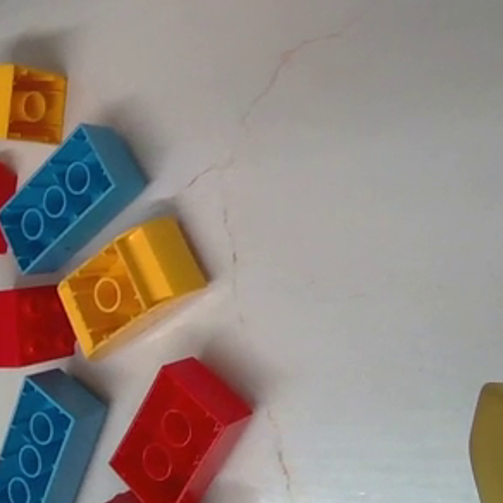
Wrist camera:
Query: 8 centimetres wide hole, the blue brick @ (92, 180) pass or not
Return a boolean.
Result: True
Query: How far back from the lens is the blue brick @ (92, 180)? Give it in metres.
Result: 0.266 metres
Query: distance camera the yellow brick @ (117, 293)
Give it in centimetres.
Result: 26.7 centimetres
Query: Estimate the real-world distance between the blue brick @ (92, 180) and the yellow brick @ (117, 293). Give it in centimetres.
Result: 4.6 centimetres
